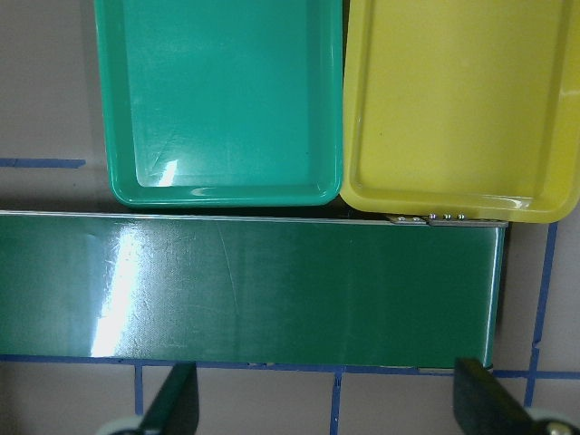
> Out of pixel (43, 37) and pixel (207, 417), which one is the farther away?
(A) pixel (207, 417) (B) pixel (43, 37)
A
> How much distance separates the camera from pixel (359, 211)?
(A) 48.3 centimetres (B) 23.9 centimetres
A
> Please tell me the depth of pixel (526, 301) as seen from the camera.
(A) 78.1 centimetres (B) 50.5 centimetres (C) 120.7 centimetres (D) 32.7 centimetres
B
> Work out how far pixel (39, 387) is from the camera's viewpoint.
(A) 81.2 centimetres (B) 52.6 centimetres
B
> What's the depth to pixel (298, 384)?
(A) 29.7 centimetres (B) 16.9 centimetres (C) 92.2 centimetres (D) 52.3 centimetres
D
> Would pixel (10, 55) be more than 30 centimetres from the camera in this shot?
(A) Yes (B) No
A
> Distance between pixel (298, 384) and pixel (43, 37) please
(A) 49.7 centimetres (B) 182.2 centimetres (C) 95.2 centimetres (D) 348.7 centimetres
A
